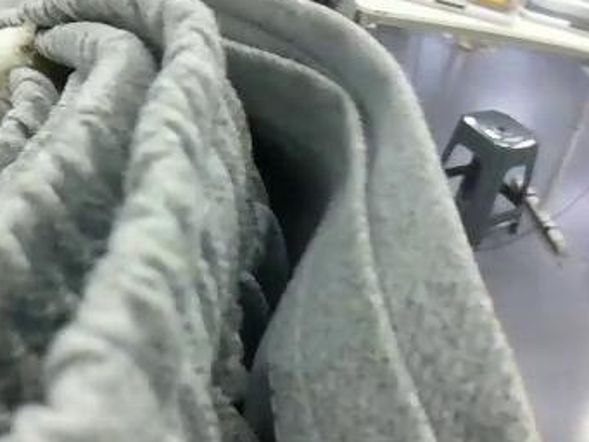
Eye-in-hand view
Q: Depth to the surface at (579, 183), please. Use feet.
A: 9.3 feet
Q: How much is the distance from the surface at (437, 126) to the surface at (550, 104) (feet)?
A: 3.3 feet
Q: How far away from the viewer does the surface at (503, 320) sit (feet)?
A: 6.6 feet
